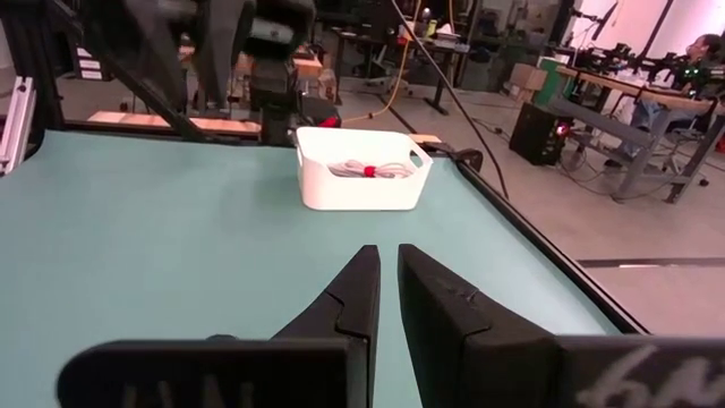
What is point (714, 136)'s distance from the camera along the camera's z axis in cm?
286.2

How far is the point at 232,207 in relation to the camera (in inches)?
19.97

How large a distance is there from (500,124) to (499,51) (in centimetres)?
142.0

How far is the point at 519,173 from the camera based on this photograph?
3.224 metres

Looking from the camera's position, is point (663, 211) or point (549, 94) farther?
point (549, 94)

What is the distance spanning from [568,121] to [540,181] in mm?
690

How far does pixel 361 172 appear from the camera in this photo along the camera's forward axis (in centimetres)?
62.7

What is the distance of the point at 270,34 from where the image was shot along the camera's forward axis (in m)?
0.292

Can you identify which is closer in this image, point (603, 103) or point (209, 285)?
point (209, 285)

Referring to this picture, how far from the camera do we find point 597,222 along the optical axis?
2.602m

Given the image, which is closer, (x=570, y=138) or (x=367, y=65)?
(x=570, y=138)

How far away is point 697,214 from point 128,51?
4032 mm

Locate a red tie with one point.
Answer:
[367, 170]

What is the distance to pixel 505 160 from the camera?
3508mm

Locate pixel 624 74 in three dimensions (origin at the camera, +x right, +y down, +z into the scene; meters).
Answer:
(2.493, -1.195, 3.428)

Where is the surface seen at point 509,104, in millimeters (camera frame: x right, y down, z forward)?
(2099, -1356, 5159)

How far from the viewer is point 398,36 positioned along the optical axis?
3.994 metres

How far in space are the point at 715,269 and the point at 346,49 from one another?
4083 mm
